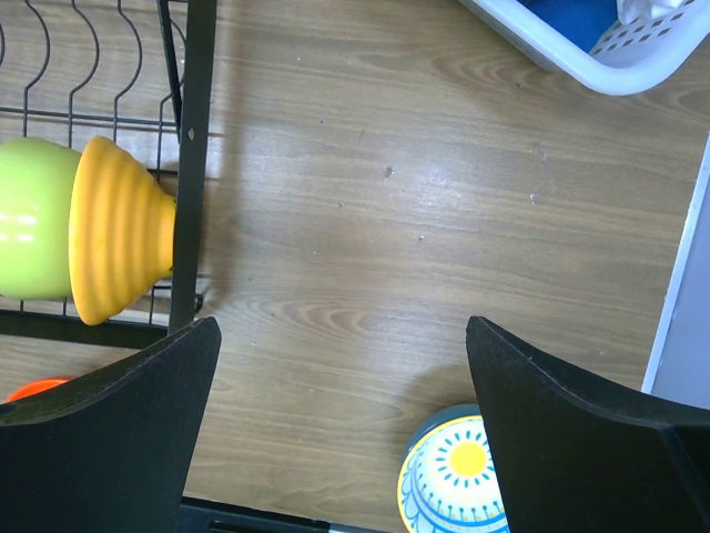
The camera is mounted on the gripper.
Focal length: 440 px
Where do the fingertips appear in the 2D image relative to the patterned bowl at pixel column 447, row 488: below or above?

In the 2D image, the fingertips are above the patterned bowl at pixel column 447, row 488.

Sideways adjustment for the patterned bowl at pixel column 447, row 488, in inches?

3.3 inches to the right, roughly.

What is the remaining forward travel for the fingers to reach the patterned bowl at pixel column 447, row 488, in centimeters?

1.3 centimeters more.

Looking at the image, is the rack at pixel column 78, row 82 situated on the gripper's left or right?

That's left.

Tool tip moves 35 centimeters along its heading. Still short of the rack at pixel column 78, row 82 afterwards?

Nope.

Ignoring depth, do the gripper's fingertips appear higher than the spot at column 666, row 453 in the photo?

Yep.

